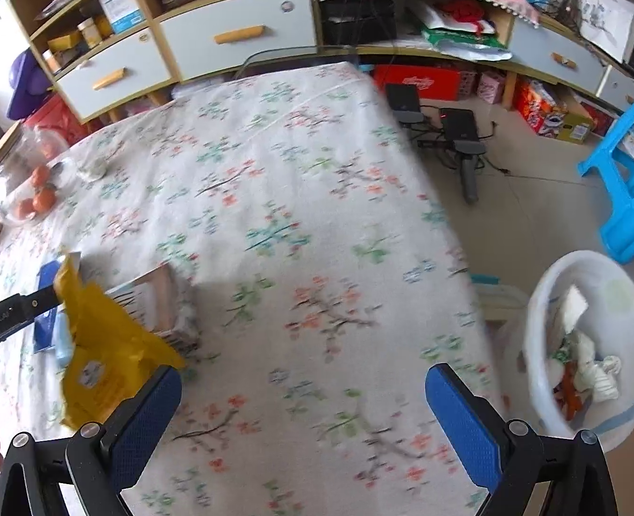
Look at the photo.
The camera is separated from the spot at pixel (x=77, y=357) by 13 cm.
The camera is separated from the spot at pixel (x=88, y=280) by 22 cm.
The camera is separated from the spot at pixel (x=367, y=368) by 16 cm.
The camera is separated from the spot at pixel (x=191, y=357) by 18 cm.
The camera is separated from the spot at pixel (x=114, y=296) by 16 cm.
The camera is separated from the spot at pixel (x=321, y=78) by 32 cm.
